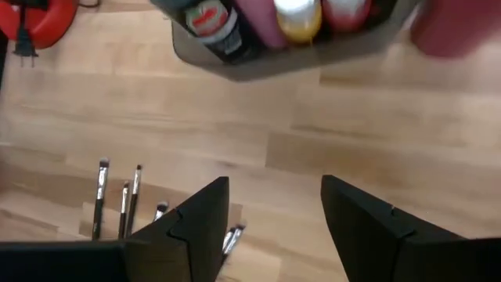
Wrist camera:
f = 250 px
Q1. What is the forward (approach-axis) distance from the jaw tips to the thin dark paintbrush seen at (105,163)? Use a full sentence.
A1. To be level with the thin dark paintbrush seen at (105,163), the gripper must still advance 20.9 cm.

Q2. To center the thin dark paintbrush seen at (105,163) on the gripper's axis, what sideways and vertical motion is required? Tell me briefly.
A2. It's 21.4 cm to the left and 9.1 cm down.

